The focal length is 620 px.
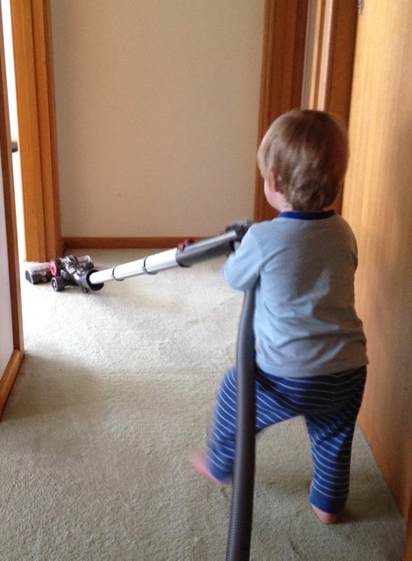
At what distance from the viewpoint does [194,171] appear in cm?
318

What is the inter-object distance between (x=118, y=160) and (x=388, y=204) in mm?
1981

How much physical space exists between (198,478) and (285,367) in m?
0.42

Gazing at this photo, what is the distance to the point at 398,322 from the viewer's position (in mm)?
1352

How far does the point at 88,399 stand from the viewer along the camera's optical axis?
1.75 metres

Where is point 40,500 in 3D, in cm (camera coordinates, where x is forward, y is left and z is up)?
(134, 35, -47)

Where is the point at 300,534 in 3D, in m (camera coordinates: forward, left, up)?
(1.27, -0.19, -0.52)

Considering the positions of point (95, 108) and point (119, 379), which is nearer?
point (119, 379)

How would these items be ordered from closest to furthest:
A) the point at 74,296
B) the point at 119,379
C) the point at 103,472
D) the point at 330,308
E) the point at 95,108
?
1. the point at 330,308
2. the point at 103,472
3. the point at 119,379
4. the point at 74,296
5. the point at 95,108

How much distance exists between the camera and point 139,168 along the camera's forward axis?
315 cm

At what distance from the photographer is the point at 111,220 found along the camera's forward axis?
10.5 ft

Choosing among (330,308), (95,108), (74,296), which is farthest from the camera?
(95,108)

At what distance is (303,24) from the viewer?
9.45ft

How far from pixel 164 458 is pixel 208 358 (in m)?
0.57

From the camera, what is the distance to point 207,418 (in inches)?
65.9

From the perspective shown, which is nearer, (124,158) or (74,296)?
(74,296)

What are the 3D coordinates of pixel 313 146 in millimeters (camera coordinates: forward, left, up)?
(1126, -194, 241)

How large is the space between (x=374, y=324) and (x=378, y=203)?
0.29 meters

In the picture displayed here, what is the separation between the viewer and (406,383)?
4.30ft

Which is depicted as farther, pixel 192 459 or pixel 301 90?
pixel 301 90

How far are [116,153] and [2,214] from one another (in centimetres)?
144

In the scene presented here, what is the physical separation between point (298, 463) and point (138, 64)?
217 cm

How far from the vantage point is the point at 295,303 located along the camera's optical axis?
116 cm
